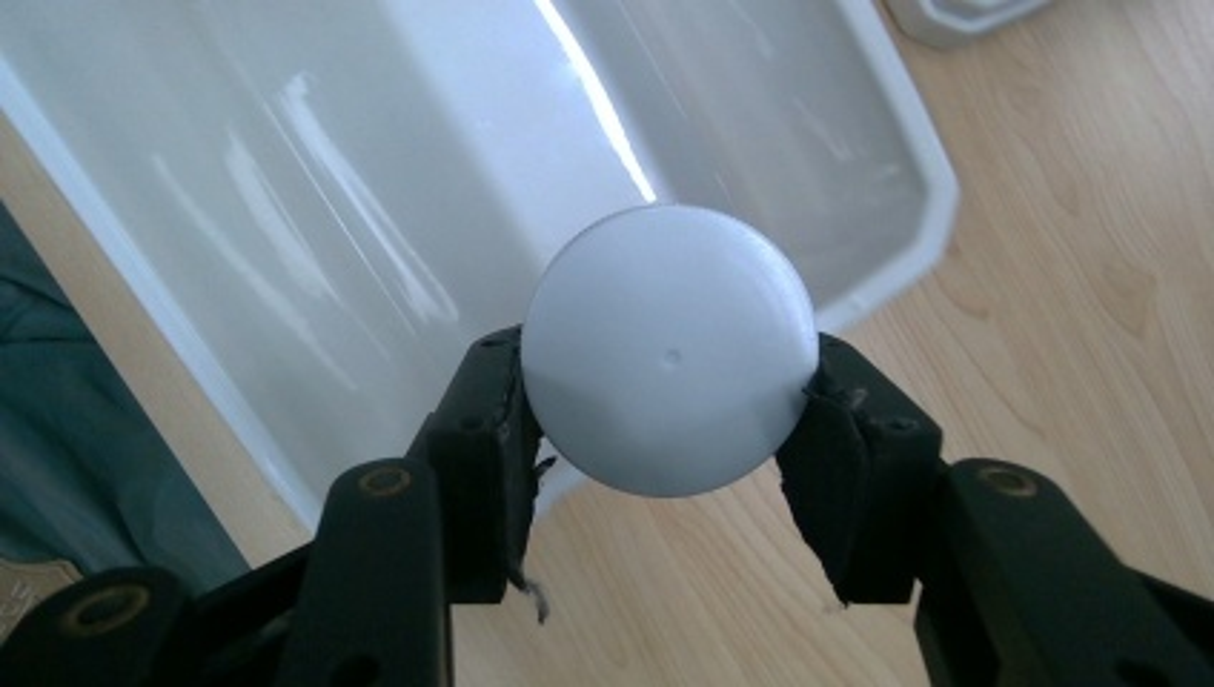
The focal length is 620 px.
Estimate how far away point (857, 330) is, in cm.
27.9
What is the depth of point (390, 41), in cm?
25.5
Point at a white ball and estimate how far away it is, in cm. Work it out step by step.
Position in the image: (671, 336)
Opposite edges: (522, 350), (817, 350)
Span in the image = 817 − 522 = 295 px
Real span ≈ 4.2 cm
Distance = focal length × real span / span in the image = 620 × 4.2 / 295 = 8.8 cm
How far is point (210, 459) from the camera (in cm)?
27.2
